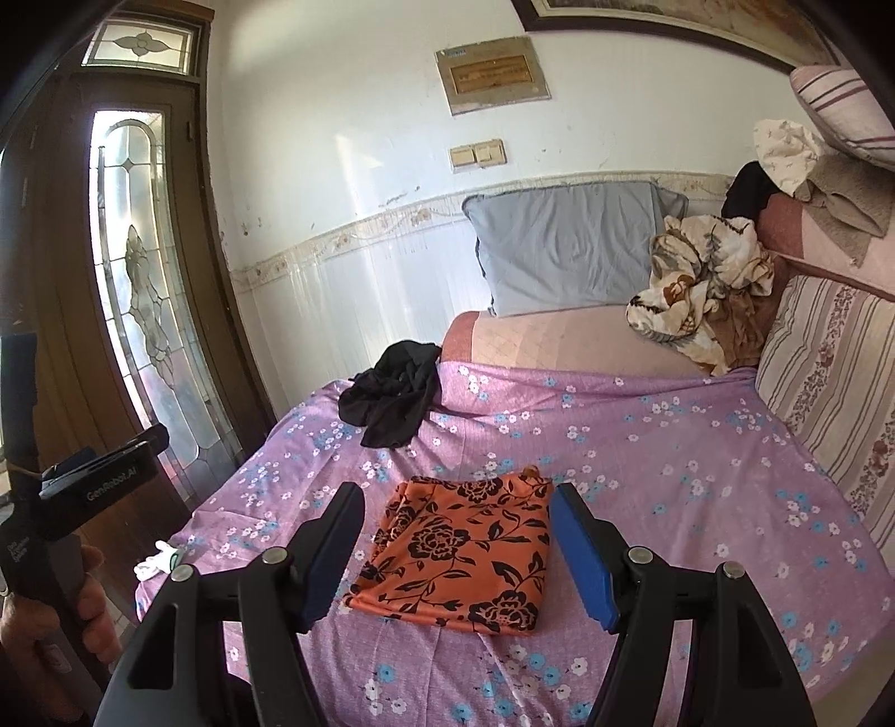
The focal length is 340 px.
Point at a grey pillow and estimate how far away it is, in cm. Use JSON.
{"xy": [565, 246], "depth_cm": 84.0}
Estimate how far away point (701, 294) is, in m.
0.68
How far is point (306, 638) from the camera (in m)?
0.33
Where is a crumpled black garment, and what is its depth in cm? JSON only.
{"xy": [395, 395], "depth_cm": 92.4}
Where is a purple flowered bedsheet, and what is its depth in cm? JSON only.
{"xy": [644, 448], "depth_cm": 58.3}
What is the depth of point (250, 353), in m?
1.27
